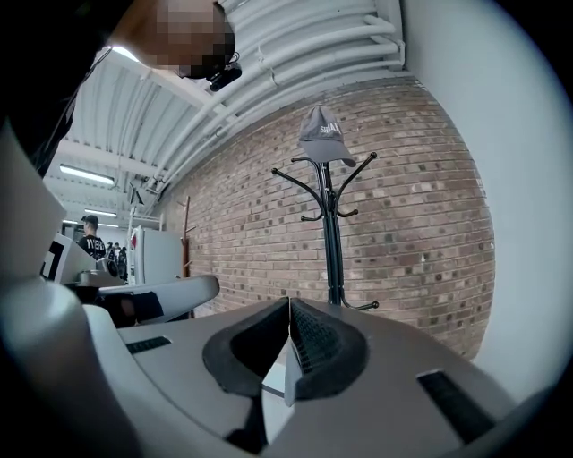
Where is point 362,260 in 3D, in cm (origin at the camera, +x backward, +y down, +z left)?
(-65.2, 15.6, -39.4)

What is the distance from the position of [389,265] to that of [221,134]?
6.316 feet

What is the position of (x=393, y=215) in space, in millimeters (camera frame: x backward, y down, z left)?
(-596, -85, -553)

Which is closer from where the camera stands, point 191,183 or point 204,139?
point 204,139

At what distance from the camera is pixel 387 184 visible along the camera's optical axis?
619 millimetres

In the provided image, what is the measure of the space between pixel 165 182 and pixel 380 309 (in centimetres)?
327.8

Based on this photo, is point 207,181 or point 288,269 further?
point 207,181

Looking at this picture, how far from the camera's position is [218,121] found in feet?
3.483

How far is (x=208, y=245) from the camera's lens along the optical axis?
1.278m

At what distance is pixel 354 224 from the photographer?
27.11 inches

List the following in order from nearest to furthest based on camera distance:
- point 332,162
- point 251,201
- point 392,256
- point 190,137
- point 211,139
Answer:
point 392,256 < point 332,162 < point 251,201 < point 211,139 < point 190,137

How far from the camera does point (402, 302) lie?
524 mm

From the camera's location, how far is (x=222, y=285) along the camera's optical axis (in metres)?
1.125

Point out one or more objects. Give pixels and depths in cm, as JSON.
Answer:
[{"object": "stand", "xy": [331, 233], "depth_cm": 45.2}, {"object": "cap", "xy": [321, 133], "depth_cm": 31.5}]

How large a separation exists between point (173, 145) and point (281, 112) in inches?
54.47

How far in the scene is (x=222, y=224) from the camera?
46.87 inches

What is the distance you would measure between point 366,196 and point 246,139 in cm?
125.3

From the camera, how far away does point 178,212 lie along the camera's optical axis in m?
1.795
